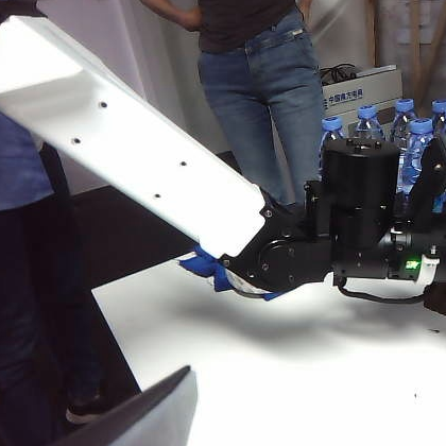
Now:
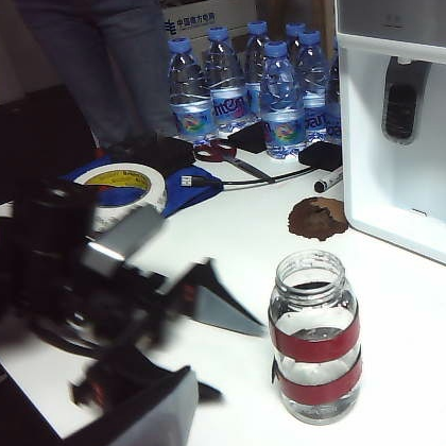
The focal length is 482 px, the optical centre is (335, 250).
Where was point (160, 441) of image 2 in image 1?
on the gripper
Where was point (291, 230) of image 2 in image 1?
[426, 305]
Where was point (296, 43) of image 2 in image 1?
[442, 118]
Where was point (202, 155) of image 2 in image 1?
hidden
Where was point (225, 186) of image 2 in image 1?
hidden
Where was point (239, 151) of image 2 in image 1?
hidden
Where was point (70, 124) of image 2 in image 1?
hidden
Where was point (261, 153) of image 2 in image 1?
hidden
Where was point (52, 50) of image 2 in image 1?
[224, 125]
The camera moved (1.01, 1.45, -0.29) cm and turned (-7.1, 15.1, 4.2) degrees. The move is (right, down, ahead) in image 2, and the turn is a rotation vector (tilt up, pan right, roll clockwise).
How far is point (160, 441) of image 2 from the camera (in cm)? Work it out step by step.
Match in image 1: it moves with the camera, so can't triangulate
Depth by eye ≈ 9.0 cm
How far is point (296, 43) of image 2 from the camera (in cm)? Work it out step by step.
Match in image 1: (442, 118)
Lens distortion: small
With the camera's turn undone = (442, 118) rotated by (7.1, -15.1, -4.2) degrees = (303, 51)
Shift in y = 51 - 43 = 8 px, too small to triangulate
Depth by eye ≈ 77.4 cm
